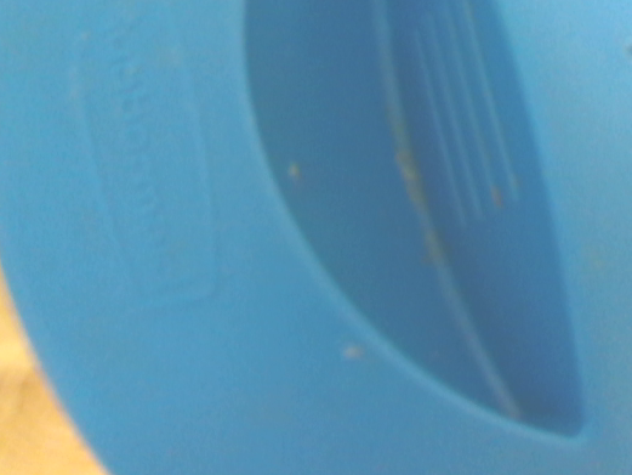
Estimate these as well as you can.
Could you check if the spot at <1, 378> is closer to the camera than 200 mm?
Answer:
No
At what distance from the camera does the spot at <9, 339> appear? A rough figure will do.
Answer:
Around 34 cm.
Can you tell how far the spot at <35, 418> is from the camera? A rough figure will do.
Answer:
Its depth is about 34 cm.
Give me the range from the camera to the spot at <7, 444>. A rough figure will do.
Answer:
The depth is 34 cm.
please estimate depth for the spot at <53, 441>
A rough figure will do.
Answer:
34 cm from the camera.
